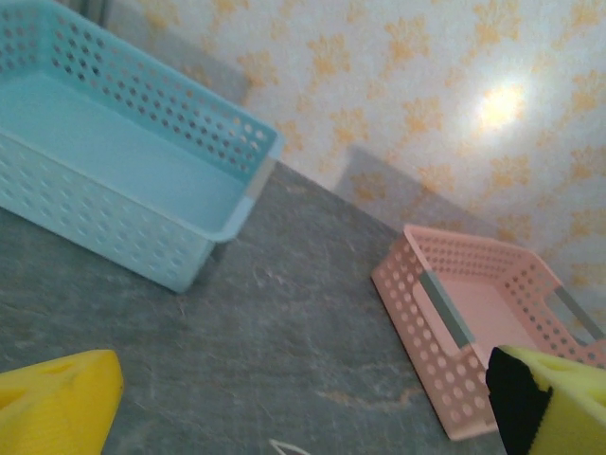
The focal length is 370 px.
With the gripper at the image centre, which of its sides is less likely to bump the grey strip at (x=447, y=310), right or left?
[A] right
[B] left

[B]

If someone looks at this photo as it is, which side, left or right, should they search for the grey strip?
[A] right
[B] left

[A]

